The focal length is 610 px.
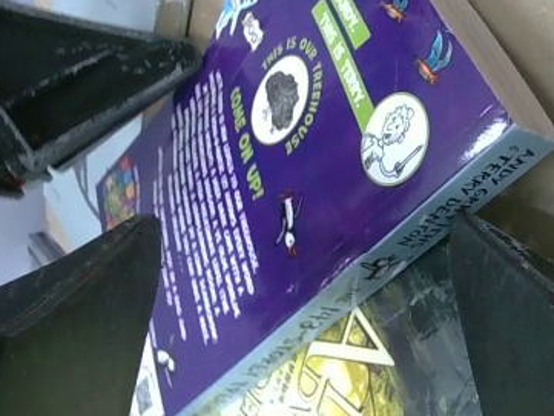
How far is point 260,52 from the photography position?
8.20 inches

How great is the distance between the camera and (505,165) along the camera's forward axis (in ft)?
0.44

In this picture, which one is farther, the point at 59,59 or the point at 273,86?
the point at 59,59

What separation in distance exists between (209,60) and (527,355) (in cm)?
18.0

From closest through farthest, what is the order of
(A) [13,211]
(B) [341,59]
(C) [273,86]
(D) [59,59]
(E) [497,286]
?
1. (E) [497,286]
2. (B) [341,59]
3. (C) [273,86]
4. (D) [59,59]
5. (A) [13,211]

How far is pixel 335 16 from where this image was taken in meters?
0.17

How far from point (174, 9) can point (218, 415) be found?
0.18 m

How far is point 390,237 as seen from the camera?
0.15m

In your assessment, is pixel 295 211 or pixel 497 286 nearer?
pixel 497 286

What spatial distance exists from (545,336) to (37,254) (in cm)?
58.1

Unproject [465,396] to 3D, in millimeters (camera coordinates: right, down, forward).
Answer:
(51, 51, 166)

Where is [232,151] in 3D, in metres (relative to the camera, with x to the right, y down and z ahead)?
(-0.016, -0.021, 0.224)

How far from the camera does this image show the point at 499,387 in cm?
11.3

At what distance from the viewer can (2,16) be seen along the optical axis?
22.9 cm

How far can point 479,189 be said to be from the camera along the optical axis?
0.14 metres

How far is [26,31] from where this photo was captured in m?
0.23

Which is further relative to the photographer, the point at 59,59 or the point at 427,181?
the point at 59,59

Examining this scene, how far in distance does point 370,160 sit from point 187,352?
127mm

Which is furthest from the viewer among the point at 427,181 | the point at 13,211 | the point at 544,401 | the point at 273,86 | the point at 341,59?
the point at 13,211

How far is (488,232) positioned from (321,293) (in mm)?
65

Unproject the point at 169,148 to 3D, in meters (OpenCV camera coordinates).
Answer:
(-0.048, -0.027, 0.273)

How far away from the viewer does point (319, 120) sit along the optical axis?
0.587 ft

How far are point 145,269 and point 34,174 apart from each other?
113 millimetres
